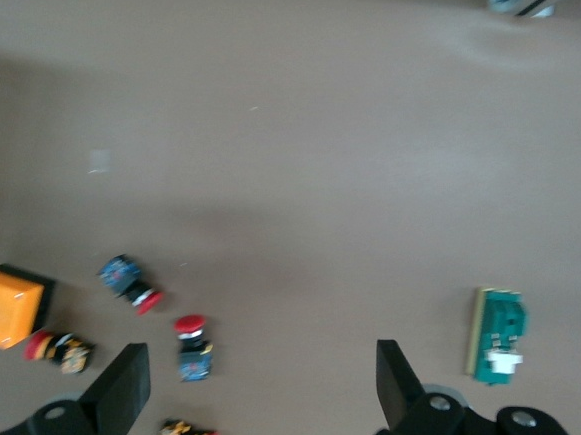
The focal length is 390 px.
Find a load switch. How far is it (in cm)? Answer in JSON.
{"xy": [496, 333], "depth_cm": 47.8}
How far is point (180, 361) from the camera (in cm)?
49.9
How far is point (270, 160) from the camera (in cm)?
50.3
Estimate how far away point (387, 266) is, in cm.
51.2
